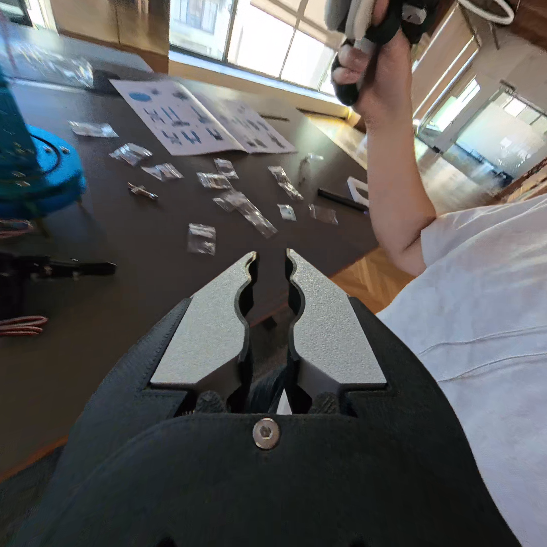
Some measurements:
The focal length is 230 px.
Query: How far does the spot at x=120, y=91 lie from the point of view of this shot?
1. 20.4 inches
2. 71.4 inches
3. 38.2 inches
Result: 1
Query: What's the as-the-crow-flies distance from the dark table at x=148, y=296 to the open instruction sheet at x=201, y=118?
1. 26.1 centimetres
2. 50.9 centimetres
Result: 2
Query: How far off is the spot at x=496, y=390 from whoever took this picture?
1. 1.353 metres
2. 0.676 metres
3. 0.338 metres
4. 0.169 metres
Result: 4
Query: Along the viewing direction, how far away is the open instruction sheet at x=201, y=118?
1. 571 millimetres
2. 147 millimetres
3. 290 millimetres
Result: 1
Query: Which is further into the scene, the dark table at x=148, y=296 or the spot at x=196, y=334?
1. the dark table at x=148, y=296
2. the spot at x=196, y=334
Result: 1
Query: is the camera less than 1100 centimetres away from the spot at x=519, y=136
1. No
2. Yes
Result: 2
